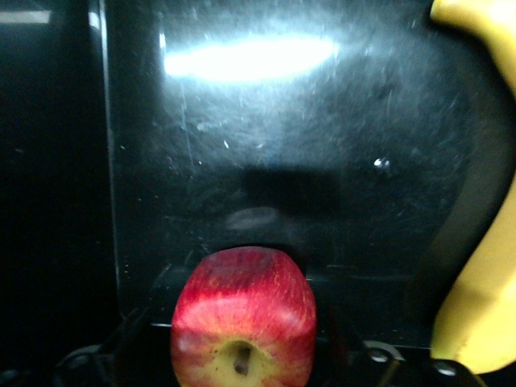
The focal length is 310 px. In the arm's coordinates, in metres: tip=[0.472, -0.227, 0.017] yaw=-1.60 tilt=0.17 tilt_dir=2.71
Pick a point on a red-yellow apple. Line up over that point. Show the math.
Red-yellow apple: at (243, 332)
Spot straight below the gripper: (240, 315)
Offset right in the image ≈ 0.007 m
Offset up in the image ≈ 0.020 m, after correcting for the viewing angle (in raw pixels, the point is below the landing spot)
Image right, in the arm's axes = (cos(yaw), sin(yaw)) = (cos(-1.60), sin(-1.60)) = (-0.029, -1.000)
Image up, in the arm's axes = (-sin(yaw), cos(yaw)) = (1.000, -0.029)
Move = offset right × image right + offset up × image up = 0.007 × (-0.029, -1.000) + 0.020 × (1.000, -0.029) = (0.020, -0.008) m
Goal = tip + move = (0.472, -0.227) + (0.020, -0.008) = (0.492, -0.235) m
Length of the move = √(0.020² + (-0.008)²) = 0.022 m
Lined up before the move (within 0.02 m)? 0.022 ≥ 0.02, so no
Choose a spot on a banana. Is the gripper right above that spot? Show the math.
Banana: at (476, 320)
Spot straight below the gripper: (240, 315)
Offset right in the image ≈ 0.116 m
Offset up in the image ≈ 0.003 m
Image right, in the arm's axes = (cos(yaw), sin(yaw)) = (cos(-1.60), sin(-1.60)) = (-0.029, -1.000)
Image up, in the arm's axes = (-sin(yaw), cos(yaw)) = (1.000, -0.029)
Move = offset right × image right + offset up × image up = 0.116 × (-0.029, -1.000) + 0.003 × (1.000, -0.029) = (0.000, -0.116) m
Goal = tip + move = (0.472, -0.227) + (0.000, -0.116) = (0.472, -0.343) m
Length of the move = √(0.000² + (-0.116)²) = 0.116 m
Lined up (within 0.02 m)? 0.116 ≥ 0.02, so no
